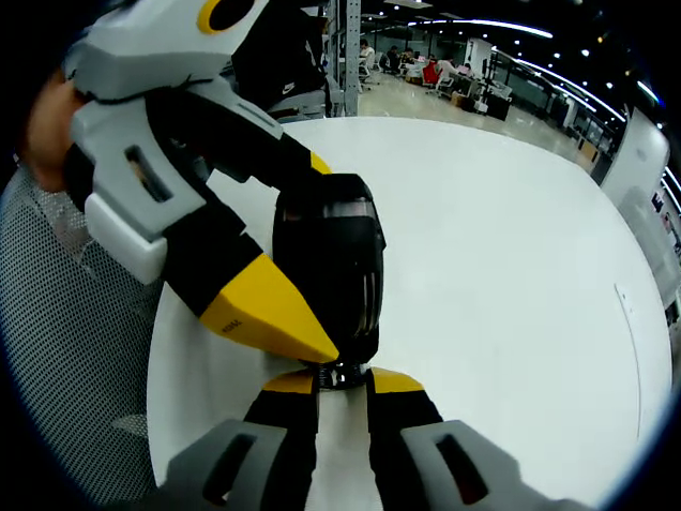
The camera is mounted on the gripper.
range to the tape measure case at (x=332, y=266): 8 cm
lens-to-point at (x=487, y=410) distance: 10 cm
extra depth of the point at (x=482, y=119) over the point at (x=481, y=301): 275 cm
